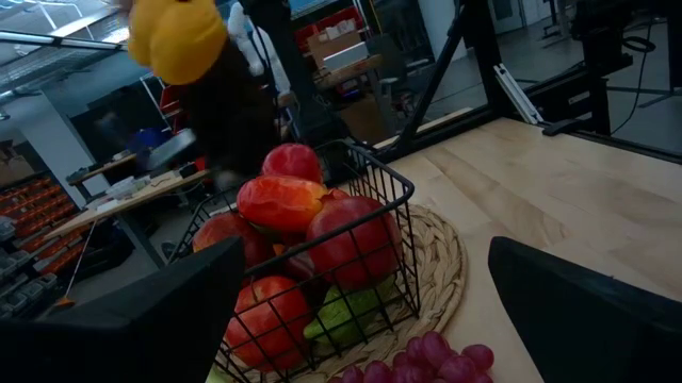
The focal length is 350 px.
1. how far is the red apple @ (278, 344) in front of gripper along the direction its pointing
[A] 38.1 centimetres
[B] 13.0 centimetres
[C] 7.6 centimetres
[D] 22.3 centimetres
[B] 13.0 centimetres
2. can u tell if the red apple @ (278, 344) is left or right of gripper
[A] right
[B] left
[B] left
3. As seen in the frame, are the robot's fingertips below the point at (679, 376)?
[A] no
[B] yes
[A] no
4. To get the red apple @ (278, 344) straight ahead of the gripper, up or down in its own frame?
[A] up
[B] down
[B] down
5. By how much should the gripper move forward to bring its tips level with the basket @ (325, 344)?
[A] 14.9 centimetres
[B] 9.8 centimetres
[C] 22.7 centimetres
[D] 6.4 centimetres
[A] 14.9 centimetres
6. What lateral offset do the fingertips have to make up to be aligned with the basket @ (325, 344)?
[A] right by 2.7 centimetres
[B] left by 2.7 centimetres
[B] left by 2.7 centimetres
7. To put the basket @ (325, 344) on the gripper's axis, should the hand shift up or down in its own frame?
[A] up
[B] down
[B] down
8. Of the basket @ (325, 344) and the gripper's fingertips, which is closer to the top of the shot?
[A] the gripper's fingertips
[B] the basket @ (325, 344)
[A] the gripper's fingertips
